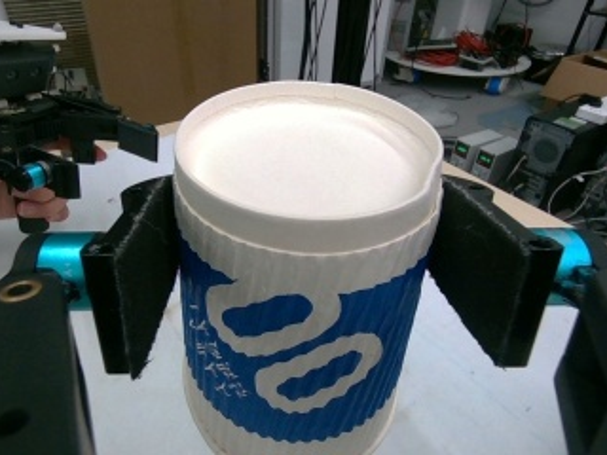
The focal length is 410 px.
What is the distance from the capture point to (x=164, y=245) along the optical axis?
8.9cm

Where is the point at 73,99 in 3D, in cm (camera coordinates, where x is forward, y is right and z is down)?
(31.3, -18.4, -10.2)

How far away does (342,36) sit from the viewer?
1.391 metres

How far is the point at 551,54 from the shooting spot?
9.468 ft

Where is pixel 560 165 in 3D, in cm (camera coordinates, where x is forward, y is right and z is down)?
(146.2, 86.5, -20.9)

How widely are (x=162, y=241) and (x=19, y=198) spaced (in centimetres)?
29.6

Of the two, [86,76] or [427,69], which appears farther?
[427,69]

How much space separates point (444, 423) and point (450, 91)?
2787 mm

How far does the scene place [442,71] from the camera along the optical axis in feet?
8.701

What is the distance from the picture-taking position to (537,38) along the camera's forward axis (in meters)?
3.075

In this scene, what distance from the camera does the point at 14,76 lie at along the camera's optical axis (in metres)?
0.267

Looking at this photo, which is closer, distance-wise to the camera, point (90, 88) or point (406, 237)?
point (406, 237)

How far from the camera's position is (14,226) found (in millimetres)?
408

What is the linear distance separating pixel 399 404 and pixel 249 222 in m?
0.250

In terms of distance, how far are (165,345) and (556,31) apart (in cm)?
355.5

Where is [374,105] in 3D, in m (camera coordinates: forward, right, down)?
(0.108, 0.018, -0.032)

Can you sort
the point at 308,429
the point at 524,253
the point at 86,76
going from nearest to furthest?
the point at 524,253, the point at 308,429, the point at 86,76

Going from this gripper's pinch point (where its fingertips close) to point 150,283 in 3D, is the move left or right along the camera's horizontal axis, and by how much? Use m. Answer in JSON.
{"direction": "left", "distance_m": 0.031}

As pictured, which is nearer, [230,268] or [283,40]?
[230,268]

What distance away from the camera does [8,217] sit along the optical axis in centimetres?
32.7

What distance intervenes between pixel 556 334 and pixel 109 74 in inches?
73.27

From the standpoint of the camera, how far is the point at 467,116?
2.417 metres

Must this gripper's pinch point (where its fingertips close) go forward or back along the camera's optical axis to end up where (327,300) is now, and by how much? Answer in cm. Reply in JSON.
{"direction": "back", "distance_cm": 3.3}

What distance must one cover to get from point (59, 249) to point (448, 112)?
2627 mm

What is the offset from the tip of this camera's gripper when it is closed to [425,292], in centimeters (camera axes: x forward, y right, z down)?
(25.2, 10.5, 5.0)

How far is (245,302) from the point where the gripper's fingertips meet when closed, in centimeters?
3.4

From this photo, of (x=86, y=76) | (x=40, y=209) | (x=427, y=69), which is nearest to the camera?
(x=40, y=209)
